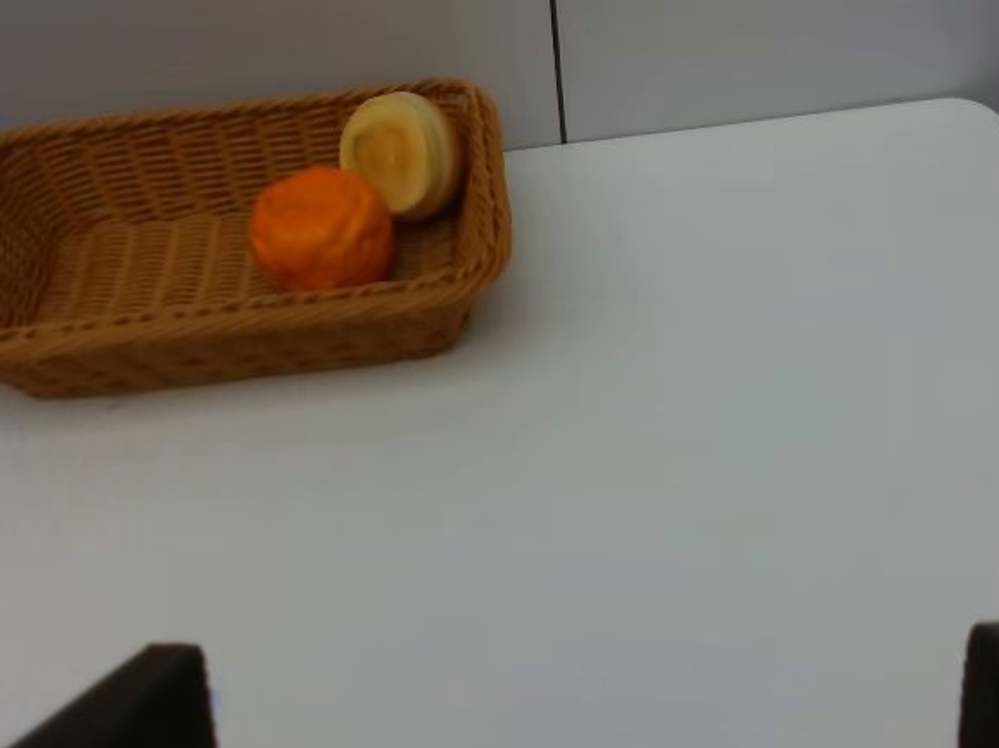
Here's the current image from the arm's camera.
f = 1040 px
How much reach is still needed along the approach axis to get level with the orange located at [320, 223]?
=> 0.429 m
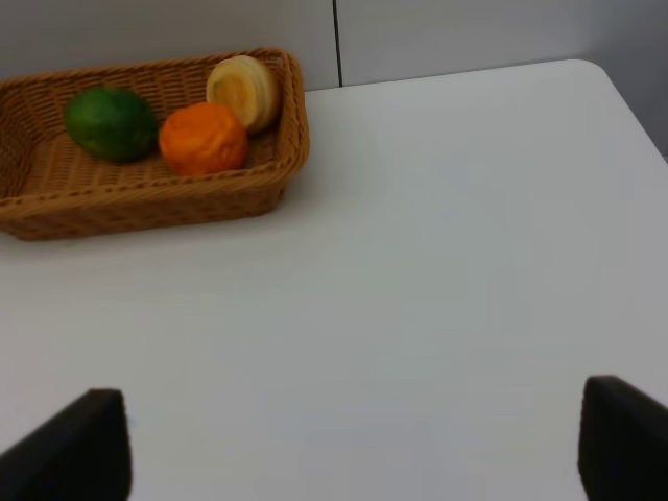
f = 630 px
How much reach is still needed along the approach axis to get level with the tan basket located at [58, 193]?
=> 0.367 m
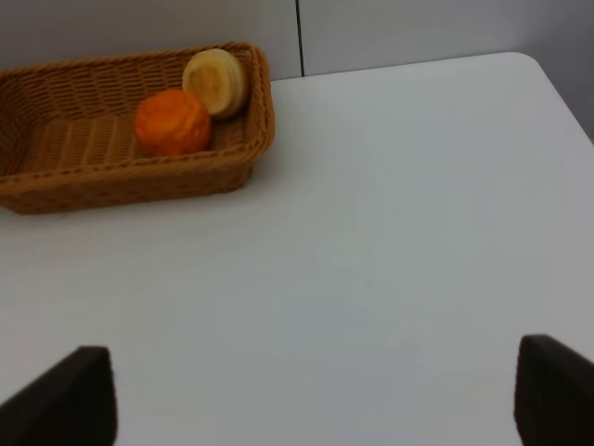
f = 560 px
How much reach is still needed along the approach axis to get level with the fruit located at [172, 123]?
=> 0.426 m
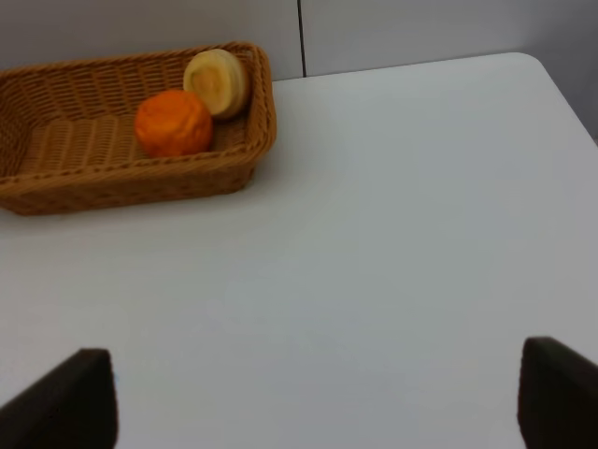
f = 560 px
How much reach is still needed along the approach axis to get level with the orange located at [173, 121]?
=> 0.428 m
